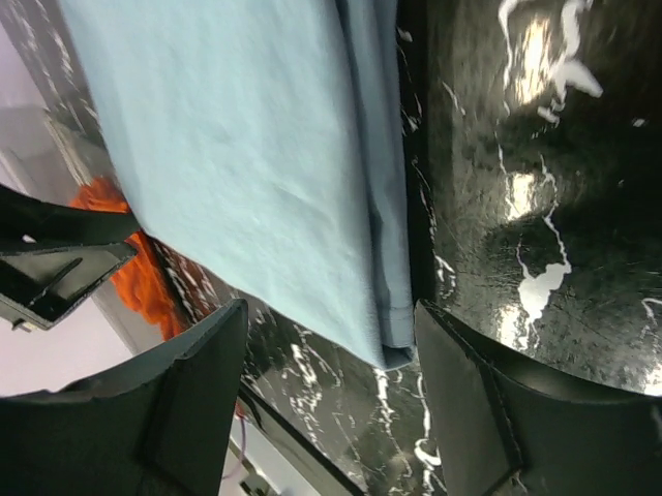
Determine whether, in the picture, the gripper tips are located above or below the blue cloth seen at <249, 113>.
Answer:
In the picture, the gripper tips are below the blue cloth seen at <249, 113>.
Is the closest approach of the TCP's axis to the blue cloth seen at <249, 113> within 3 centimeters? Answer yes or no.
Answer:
no
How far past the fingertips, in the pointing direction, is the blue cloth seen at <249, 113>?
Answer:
The blue cloth seen at <249, 113>: 0.070 meters.
